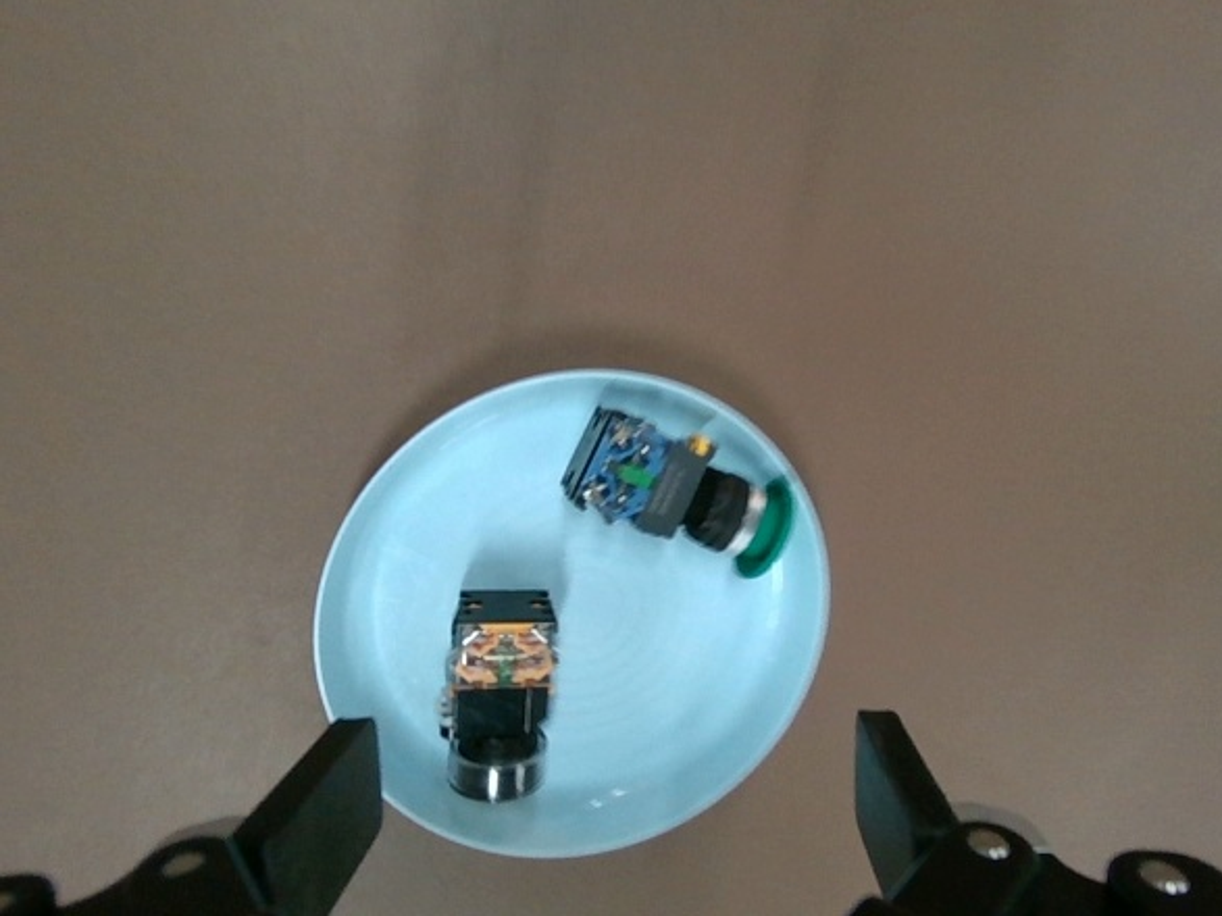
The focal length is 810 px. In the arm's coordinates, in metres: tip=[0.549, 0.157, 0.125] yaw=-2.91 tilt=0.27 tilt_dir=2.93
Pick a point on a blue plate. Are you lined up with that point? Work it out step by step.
Blue plate: at (375, 563)
Spot straight below the gripper: (552, 521)
Error right in the image ≈ -0.062 m
Error up in the image ≈ -0.008 m
Image right, in the arm's axes = (cos(yaw), sin(yaw)) = (cos(-2.91), sin(-2.91)) = (-0.973, -0.230)
Image up, in the arm's axes = (-sin(yaw), cos(yaw)) = (0.230, -0.973)
Move = error right * image right + error up * image up = -0.062 * (-0.973, -0.230) + (-0.008) * (0.230, -0.973) = (0.058, 0.022) m
Target = tip + move = (0.549, 0.157) + (0.058, 0.022) = (0.607, 0.179) m
Length of the move = sqrt(0.058^2 + 0.022^2) = 0.062 m
Lined up (within 0.02 m)? 0.062 >= 0.02, so no
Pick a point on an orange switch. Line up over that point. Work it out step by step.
Orange switch: at (500, 692)
Spot straight below the gripper: (552, 521)
Error right in the image ≈ -0.022 m
Error up in the image ≈ -0.046 m
Image right, in the arm's axes = (cos(yaw), sin(yaw)) = (cos(-2.91), sin(-2.91)) = (-0.973, -0.230)
Image up, in the arm's axes = (-sin(yaw), cos(yaw)) = (0.230, -0.973)
Move = error right * image right + error up * image up = -0.022 * (-0.973, -0.230) + (-0.046) * (0.230, -0.973) = (0.011, 0.050) m
Target = tip + move = (0.549, 0.157) + (0.011, 0.050) = (0.560, 0.207) m
Length of the move = sqrt(0.011^2 + 0.050^2) = 0.051 m
Already lined up (within 0.02 m)? 0.051 >= 0.02, so no
